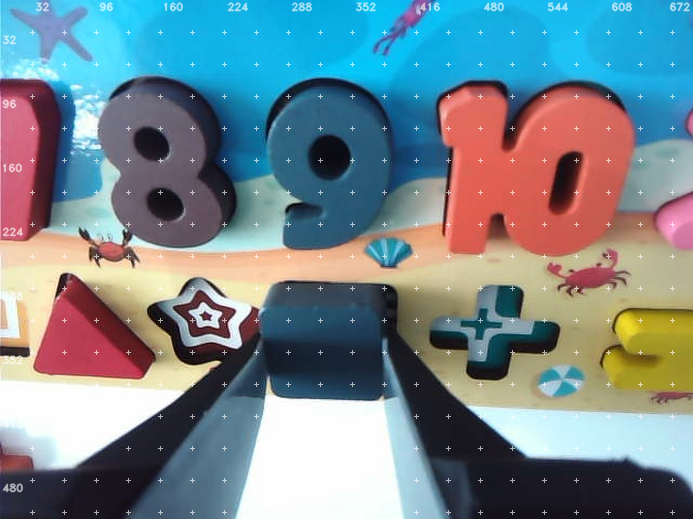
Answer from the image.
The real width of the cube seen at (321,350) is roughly 3 cm.
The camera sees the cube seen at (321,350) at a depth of 12 cm.
